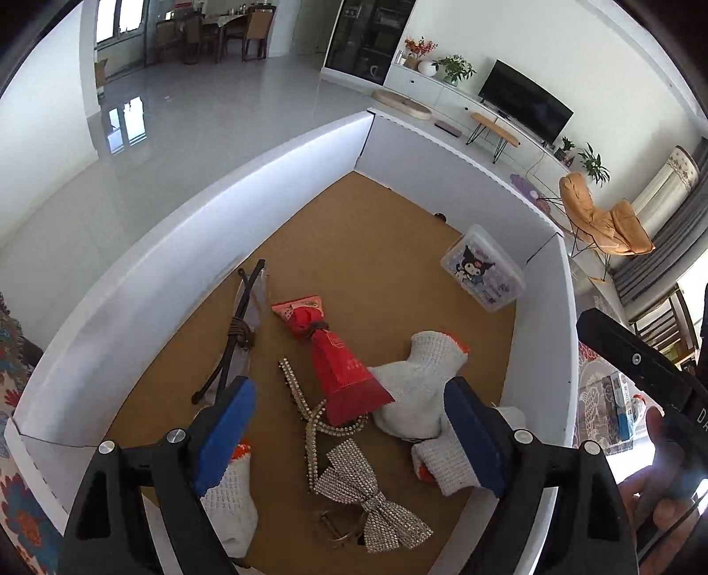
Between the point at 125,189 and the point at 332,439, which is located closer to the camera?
the point at 332,439

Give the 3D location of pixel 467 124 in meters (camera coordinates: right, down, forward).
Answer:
(1.192, -1.799, 2.048)

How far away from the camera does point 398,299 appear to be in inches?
10.49

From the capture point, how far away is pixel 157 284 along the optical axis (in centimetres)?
14.7

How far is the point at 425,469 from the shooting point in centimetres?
17.2

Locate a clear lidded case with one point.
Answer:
(482, 266)

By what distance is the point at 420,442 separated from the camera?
7.27 inches

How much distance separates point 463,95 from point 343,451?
2961 millimetres

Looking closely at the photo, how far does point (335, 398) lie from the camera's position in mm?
168

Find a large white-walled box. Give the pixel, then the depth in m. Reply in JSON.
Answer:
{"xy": [177, 248], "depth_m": 0.150}

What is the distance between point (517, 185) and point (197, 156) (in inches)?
92.97

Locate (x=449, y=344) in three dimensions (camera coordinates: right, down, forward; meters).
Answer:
(0.086, 0.032, 0.216)

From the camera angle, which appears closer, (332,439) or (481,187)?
(332,439)

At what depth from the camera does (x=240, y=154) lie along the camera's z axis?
1194 millimetres

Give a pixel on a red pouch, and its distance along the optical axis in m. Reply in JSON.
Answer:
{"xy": [340, 367], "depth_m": 0.178}

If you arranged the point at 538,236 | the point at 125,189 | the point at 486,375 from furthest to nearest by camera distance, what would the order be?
the point at 125,189 → the point at 538,236 → the point at 486,375

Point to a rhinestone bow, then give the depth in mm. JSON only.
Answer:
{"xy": [376, 500], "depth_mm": 132}

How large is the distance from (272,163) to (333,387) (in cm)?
17.7

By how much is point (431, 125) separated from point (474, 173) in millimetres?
2384

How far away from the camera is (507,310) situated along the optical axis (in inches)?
11.85

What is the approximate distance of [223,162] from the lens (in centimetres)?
113.0
